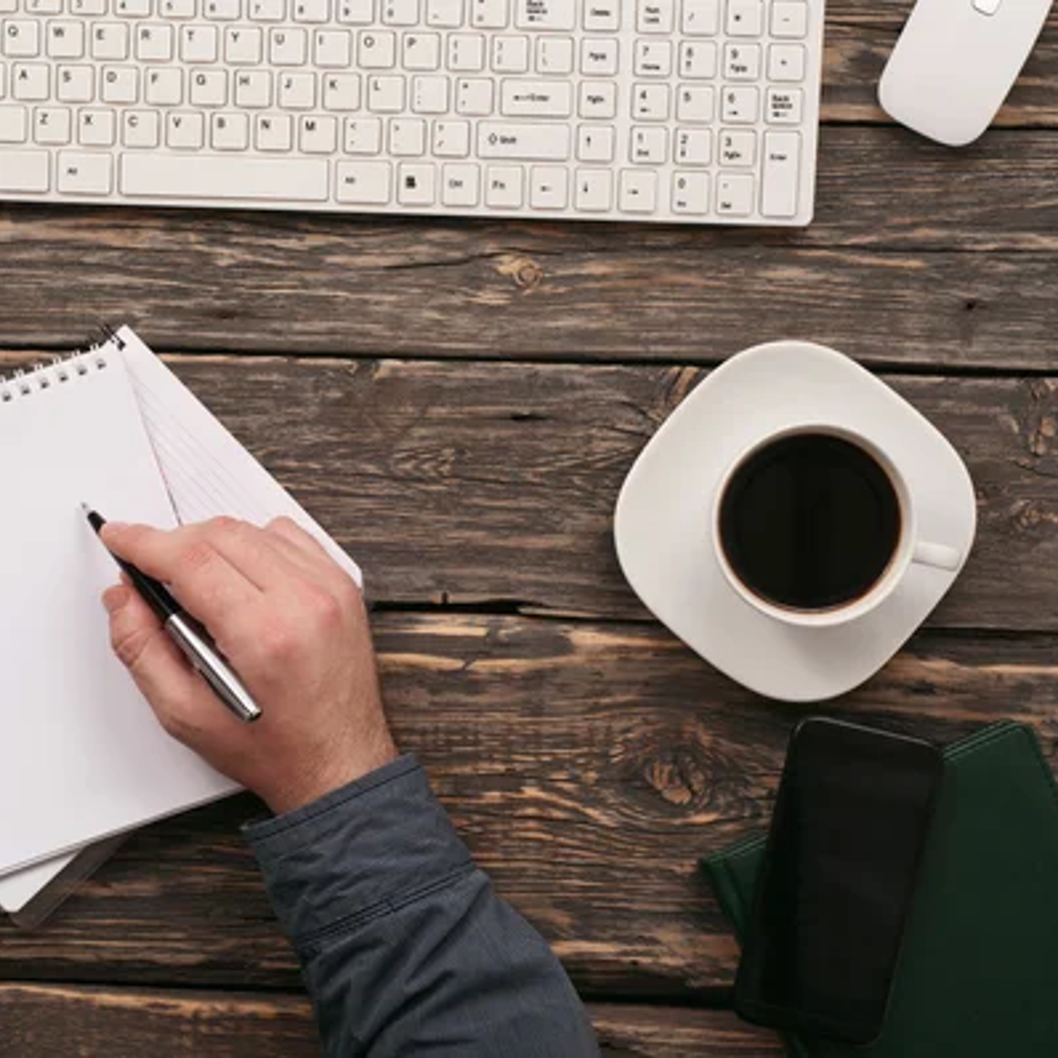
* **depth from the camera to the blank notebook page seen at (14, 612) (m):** 0.929
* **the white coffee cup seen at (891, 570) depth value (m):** 0.883
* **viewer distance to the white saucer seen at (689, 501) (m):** 0.926
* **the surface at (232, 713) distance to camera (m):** 0.897
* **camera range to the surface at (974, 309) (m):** 0.945
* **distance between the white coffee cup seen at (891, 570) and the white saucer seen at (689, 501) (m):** 0.090
